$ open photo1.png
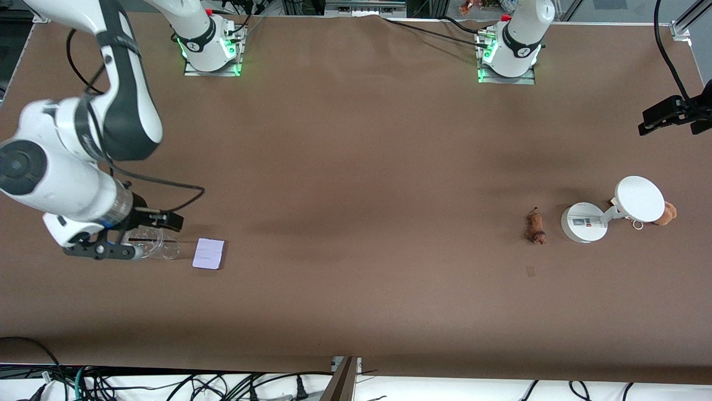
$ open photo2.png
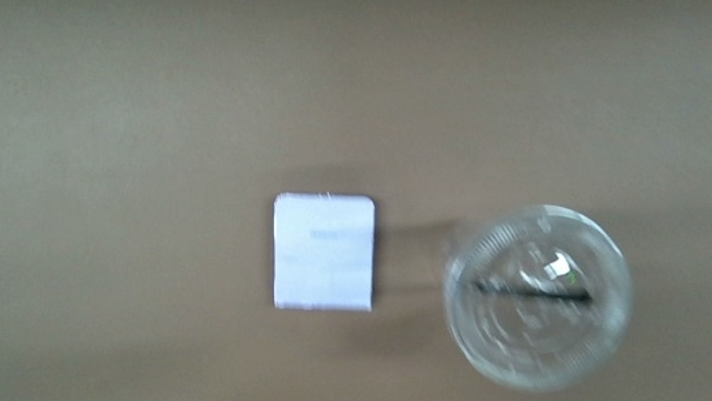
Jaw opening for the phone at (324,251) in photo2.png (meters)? 0.079 m
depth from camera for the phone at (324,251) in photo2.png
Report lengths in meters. 0.413 m
